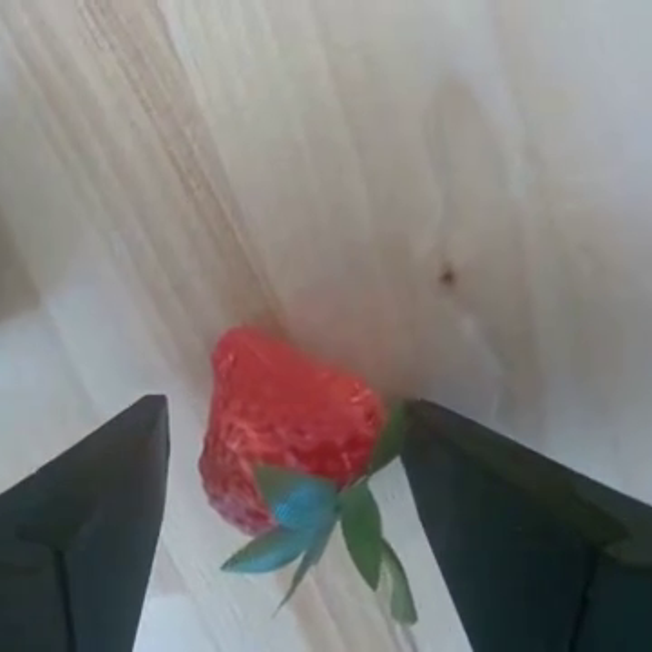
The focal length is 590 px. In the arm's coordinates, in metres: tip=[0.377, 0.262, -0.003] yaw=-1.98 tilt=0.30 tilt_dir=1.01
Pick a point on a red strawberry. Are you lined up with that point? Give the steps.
Red strawberry: pixel (296, 413)
Where the gripper would land: (305, 427)
Gap right in the picture: about 0.001 m
Gap up in the picture: about 0.010 m
Picture right, in the arm's axes = (cos(yaw), sin(yaw)) = (cos(-1.98), sin(-1.98)) = (-0.398, -0.917)
Picture up, in the arm's axes = (-sin(yaw), cos(yaw)) = (0.917, -0.398)
Move = gap right * picture right + gap up * picture up = 0.001 * (-0.398, -0.917) + 0.010 * (0.917, -0.398) = (0.009, -0.005) m
Goal = tip + move = (0.377, 0.262) + (0.009, -0.005) = (0.386, 0.257) m
Length of the move = sqrt(0.009^2 + (-0.005)^2) = 0.010 m
Lined up (within 0.02 m)? 0.010 < 0.02, so yes
